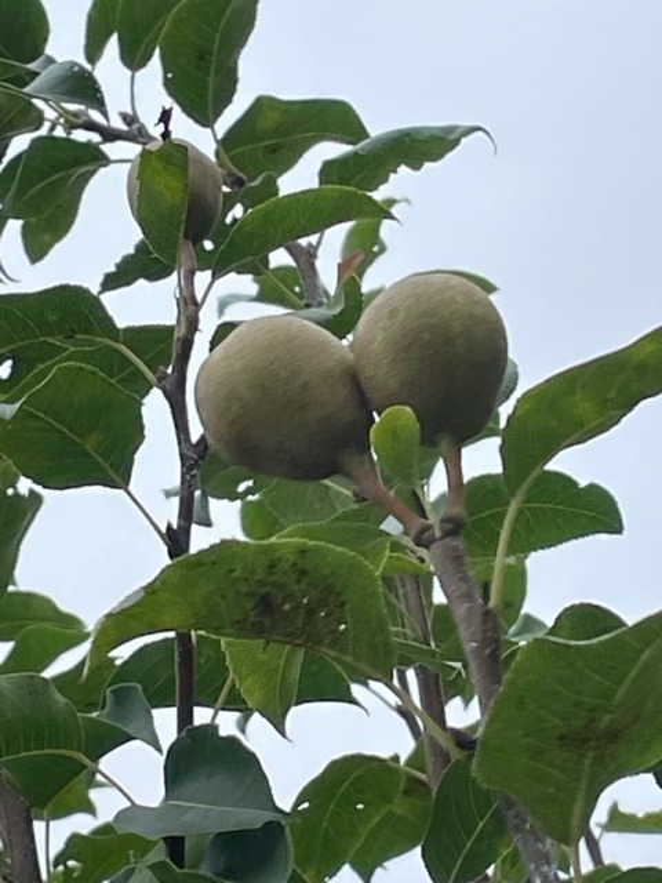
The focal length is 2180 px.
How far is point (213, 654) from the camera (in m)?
0.876
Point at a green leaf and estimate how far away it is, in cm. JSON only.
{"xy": [264, 600], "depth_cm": 65.1}
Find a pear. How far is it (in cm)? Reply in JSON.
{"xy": [435, 363], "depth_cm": 66.8}
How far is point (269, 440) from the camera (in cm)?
68.6
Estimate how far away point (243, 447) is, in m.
0.694
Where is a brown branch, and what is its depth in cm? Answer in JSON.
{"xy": [487, 682], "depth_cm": 63.0}
